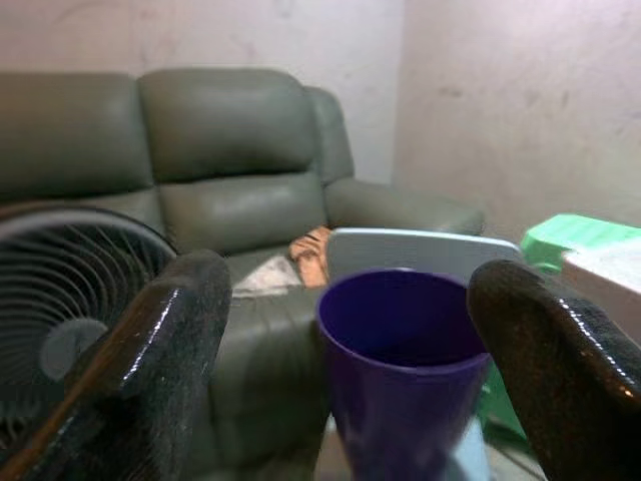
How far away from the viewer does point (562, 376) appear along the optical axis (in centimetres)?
6.6

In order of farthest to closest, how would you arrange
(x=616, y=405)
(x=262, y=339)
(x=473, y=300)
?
(x=262, y=339) > (x=473, y=300) > (x=616, y=405)

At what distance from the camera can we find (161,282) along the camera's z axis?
0.08 m

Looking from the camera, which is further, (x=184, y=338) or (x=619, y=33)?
(x=619, y=33)

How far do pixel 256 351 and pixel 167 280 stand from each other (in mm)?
824

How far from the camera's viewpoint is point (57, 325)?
0.38 metres

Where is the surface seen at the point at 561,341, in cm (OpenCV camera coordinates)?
(3.9, 1.7, 6.7)

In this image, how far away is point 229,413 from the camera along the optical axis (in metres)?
0.86

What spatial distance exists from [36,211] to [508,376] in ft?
1.35

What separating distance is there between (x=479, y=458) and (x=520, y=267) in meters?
0.81

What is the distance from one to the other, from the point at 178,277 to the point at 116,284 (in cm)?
38.3

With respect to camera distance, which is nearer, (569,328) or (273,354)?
(569,328)

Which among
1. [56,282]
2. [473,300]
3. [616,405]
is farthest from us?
[56,282]

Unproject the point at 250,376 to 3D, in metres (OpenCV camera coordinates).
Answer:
(-0.157, 0.284, 0.854)

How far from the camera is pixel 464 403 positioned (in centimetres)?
56.4

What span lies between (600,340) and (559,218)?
1.17 meters

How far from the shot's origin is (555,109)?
1216mm

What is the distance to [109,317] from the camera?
41.1 centimetres

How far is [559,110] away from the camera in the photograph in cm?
120.5

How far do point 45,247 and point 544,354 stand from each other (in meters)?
0.41

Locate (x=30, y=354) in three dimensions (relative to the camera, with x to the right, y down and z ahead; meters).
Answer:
(-0.271, 0.103, 0.370)

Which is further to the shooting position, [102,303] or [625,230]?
[625,230]

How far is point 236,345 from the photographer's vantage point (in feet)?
2.79
